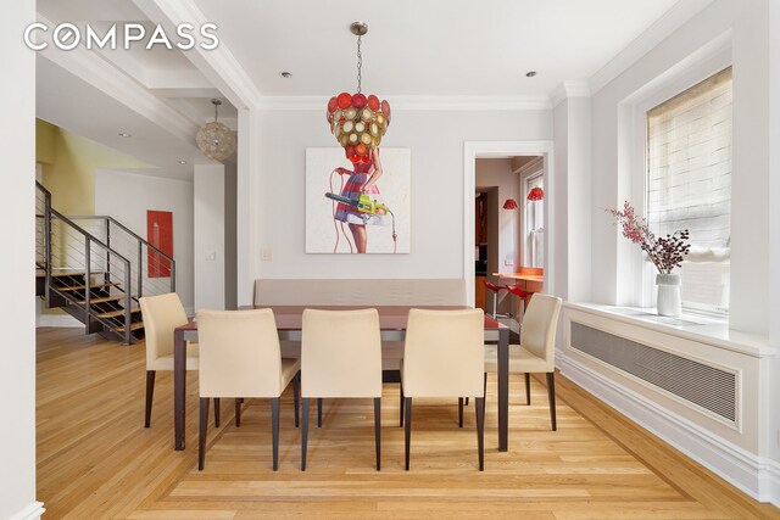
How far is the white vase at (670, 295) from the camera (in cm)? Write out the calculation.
Edge pixels: (668, 273), (669, 316)
Physical size: about 29.5 cm
Size in the image = sqrt((669 - 668)^2 + (316 - 273)^2) = 43 px
Focal length: about 390 px
Distance = focal length * physical size / size in the image = 390 * 29.5 / 43 = 267.6 cm
